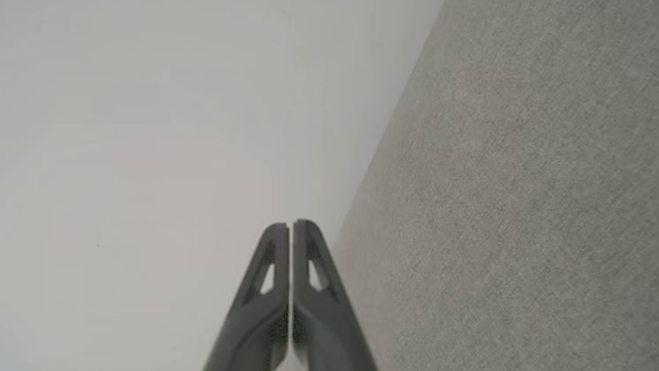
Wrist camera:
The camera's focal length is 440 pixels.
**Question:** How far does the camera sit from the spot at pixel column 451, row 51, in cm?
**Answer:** 32.0 centimetres.

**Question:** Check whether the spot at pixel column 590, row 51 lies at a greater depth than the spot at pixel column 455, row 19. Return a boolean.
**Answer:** False

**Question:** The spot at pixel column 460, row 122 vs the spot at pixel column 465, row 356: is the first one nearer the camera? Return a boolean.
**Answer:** False

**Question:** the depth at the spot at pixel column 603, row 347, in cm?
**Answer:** 17.1 centimetres.

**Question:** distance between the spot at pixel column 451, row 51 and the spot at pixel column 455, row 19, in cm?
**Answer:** 2.9 centimetres.

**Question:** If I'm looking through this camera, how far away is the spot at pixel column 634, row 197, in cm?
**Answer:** 16.9 centimetres.

